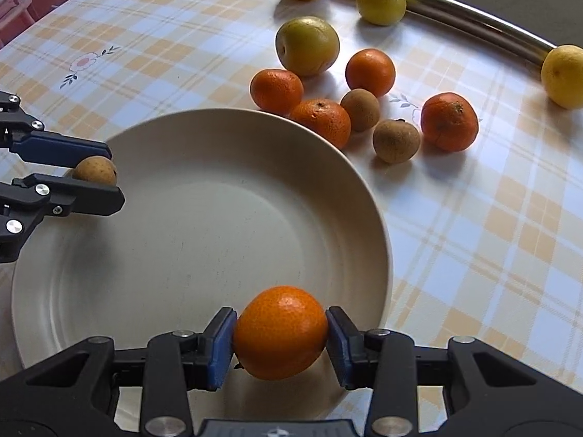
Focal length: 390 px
width of the small orange at (279, 338) less than 6.7 centimetres? (yes/no) Answer: Yes
Suppose the small orange at (279, 338) doesn't move. Would the cream plate at (242, 203) have to travel farther from the camera or closer to the camera to reach it? Answer: closer
In image coordinates, must the cream plate at (242, 203) move up or down to reach the small orange at (279, 338)? Answer: down
